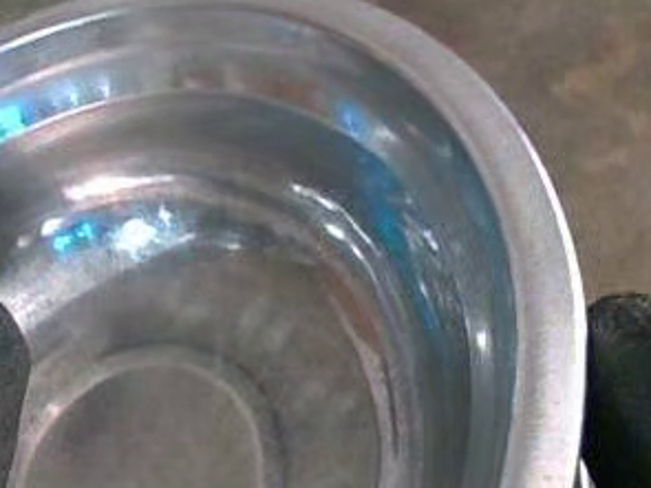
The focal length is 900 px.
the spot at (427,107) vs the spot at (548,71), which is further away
spot at (548,71)

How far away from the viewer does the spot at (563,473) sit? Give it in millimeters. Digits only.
83

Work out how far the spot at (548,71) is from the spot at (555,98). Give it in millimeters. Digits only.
9

